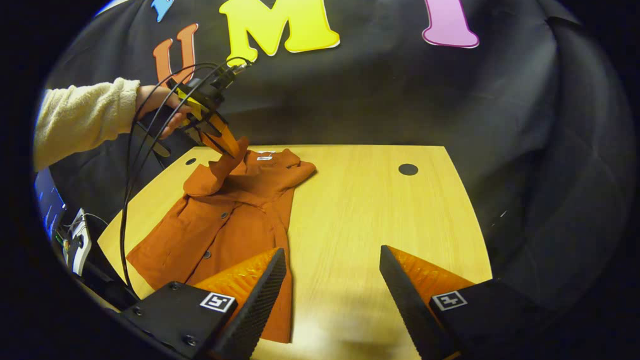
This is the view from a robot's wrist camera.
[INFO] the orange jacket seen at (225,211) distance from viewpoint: 46.1 cm
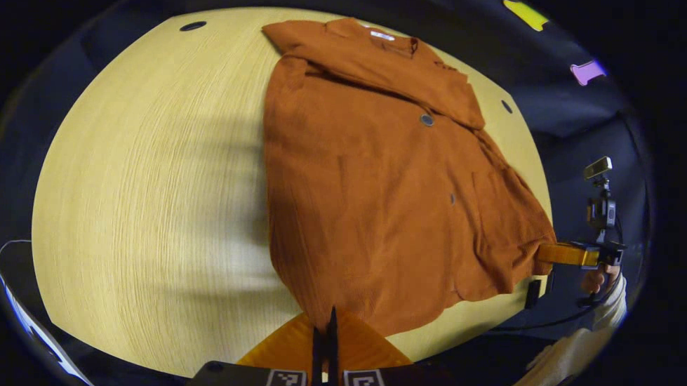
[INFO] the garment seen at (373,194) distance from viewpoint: 20.8 cm
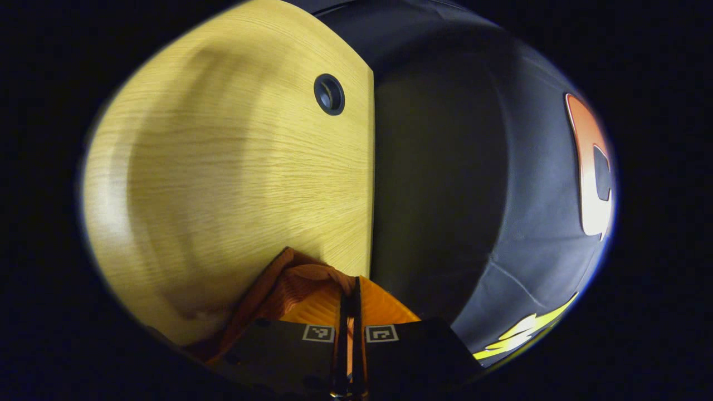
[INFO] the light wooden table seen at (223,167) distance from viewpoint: 8.6 cm
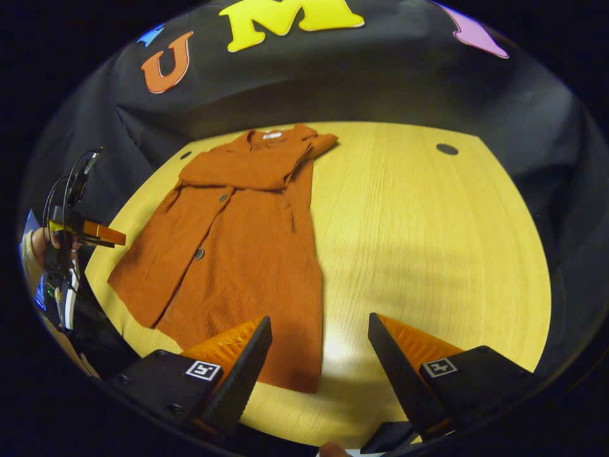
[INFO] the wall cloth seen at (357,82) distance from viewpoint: 38.0 cm
